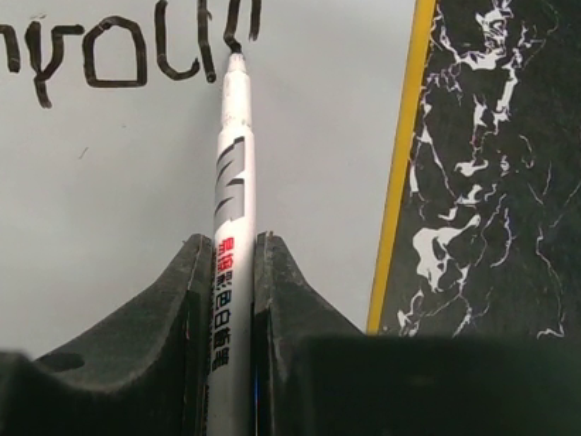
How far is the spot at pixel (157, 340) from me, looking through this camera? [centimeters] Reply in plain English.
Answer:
8.5 centimetres from the camera.
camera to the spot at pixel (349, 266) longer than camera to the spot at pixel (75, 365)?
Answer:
yes
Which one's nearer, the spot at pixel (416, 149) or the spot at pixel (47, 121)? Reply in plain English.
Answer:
The spot at pixel (47, 121) is closest.
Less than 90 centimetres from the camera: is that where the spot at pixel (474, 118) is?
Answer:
yes
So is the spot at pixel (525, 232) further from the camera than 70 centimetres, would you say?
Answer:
no
